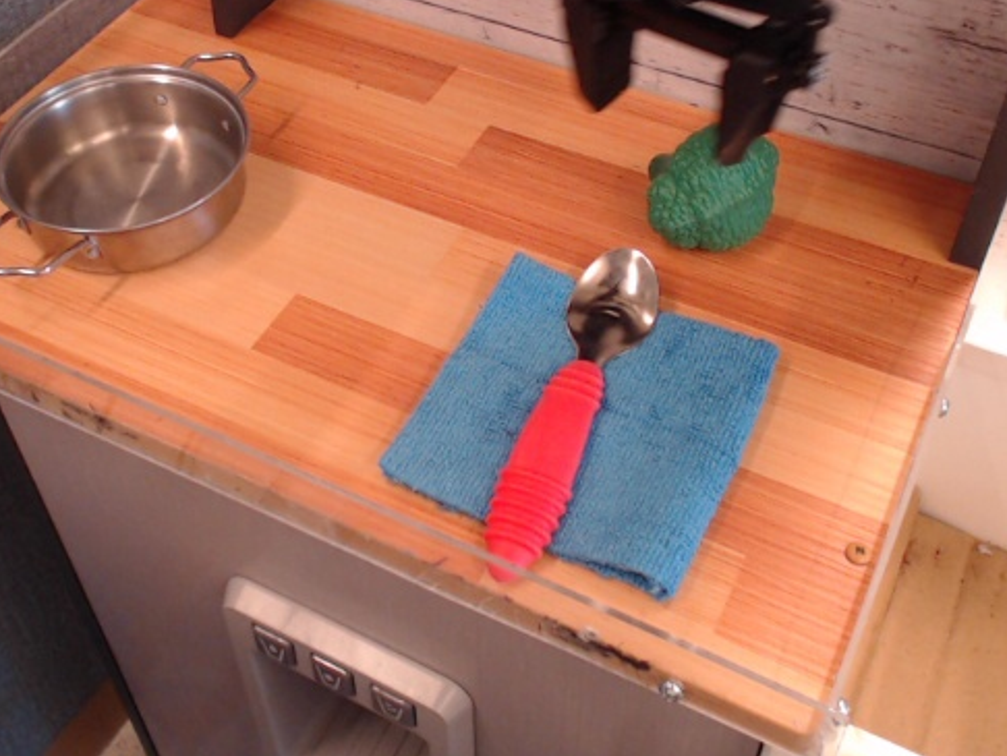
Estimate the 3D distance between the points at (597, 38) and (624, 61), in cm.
2.8
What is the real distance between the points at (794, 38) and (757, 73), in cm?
1.9
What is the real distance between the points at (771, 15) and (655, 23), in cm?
4.8
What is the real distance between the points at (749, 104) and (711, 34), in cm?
2.7
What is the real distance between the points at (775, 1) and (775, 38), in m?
0.012
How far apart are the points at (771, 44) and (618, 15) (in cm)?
6.0
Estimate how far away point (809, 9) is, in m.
0.391
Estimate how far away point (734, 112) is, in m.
0.419
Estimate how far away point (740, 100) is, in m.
0.414
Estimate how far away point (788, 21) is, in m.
0.405
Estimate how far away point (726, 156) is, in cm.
43.6
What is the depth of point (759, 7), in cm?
39.4
